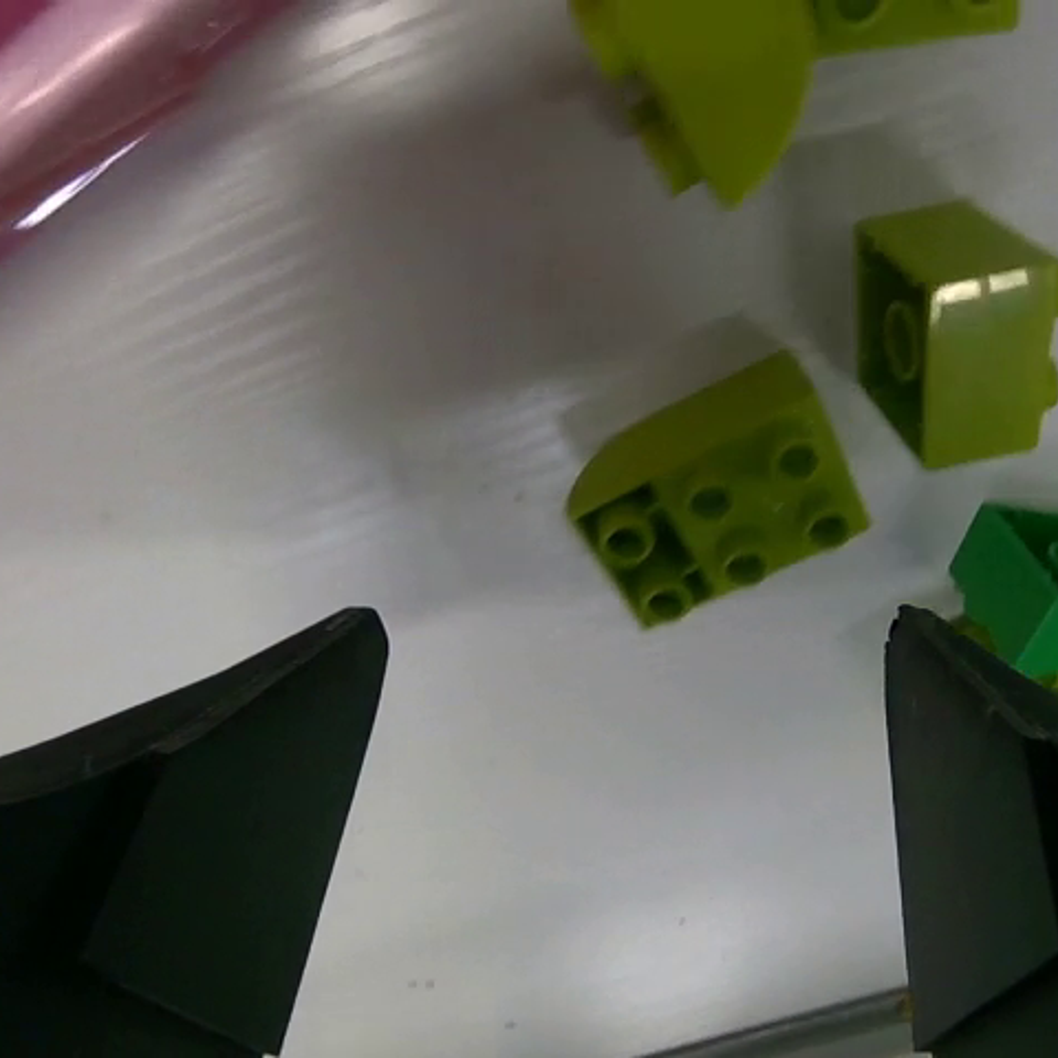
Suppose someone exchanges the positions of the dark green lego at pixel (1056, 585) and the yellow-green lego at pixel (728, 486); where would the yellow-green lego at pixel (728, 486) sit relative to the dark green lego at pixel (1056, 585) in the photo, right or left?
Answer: Right.
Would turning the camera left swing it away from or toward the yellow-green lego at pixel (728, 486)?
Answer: Away from.
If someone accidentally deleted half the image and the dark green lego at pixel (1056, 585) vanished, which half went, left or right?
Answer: Right.
